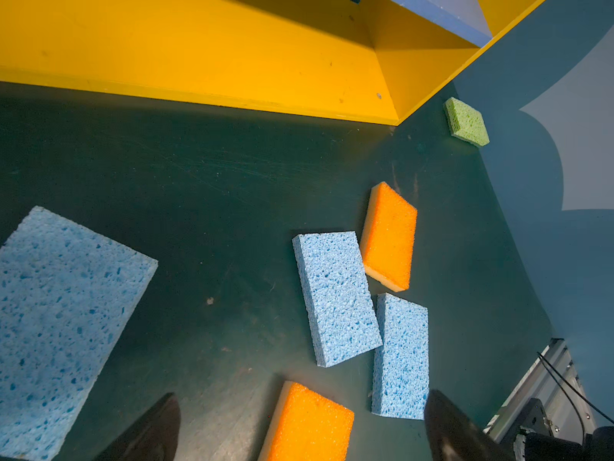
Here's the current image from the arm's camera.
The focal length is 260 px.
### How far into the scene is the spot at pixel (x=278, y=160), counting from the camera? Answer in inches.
Its depth is about 11.2 inches.

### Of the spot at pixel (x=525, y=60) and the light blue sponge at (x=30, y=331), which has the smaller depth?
The light blue sponge at (x=30, y=331) is closer to the camera.

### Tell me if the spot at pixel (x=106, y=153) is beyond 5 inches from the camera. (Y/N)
Y

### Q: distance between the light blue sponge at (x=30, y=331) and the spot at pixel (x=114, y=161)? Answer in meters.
About 0.120 meters.

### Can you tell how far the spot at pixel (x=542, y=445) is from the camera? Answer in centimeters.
About 32.7 centimeters.

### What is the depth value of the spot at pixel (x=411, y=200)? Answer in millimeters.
It's 395 millimeters away.

